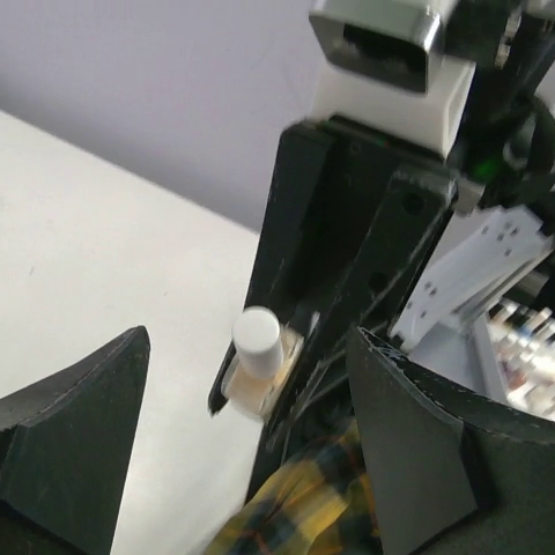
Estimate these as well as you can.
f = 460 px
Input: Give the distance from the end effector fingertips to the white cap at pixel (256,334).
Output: Roughly 0.4cm.
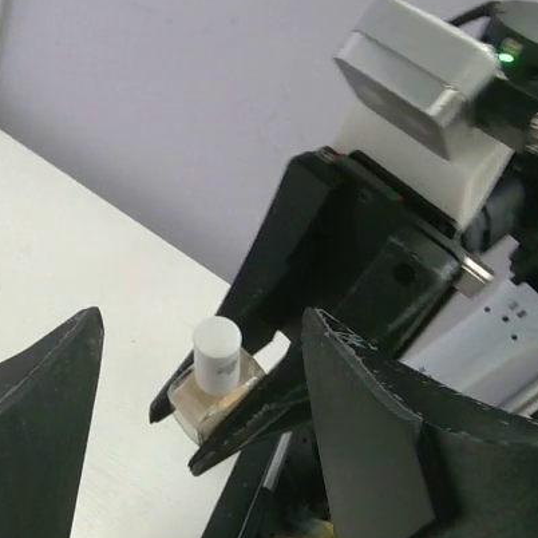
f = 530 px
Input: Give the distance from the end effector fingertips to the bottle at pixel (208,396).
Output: Roughly 5.5cm.
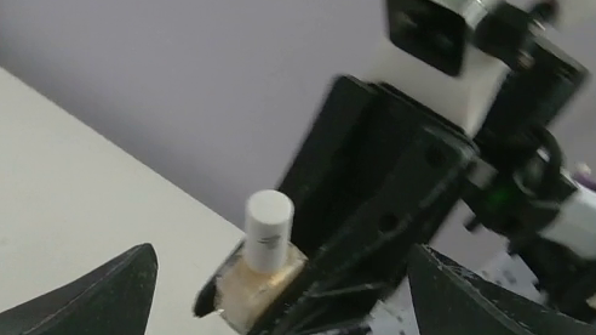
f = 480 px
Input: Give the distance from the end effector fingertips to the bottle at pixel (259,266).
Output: Roughly 2.7cm.
